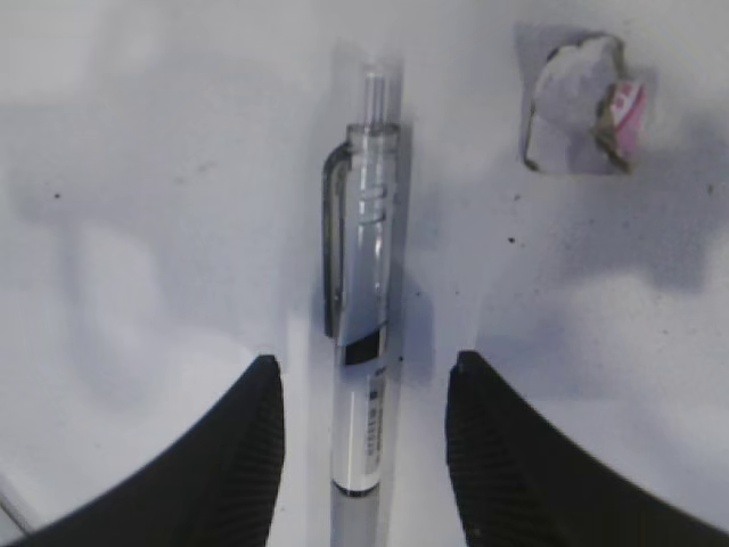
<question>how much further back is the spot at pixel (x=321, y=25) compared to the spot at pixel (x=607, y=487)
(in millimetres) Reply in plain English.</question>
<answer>About 42 mm.</answer>
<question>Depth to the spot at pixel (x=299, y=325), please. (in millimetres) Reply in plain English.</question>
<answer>133 mm from the camera.</answer>
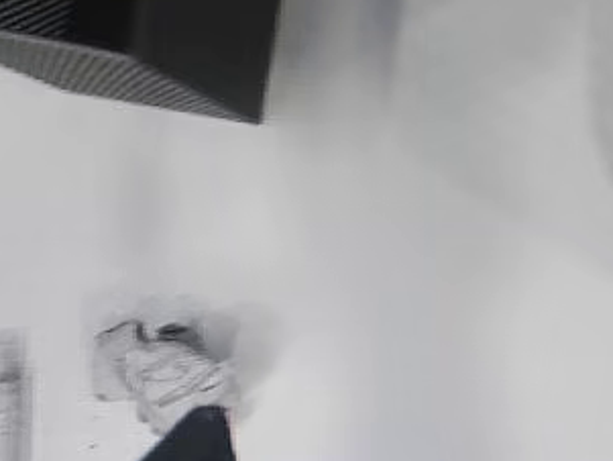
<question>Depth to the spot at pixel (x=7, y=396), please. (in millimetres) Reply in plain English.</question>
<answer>352 mm from the camera.</answer>
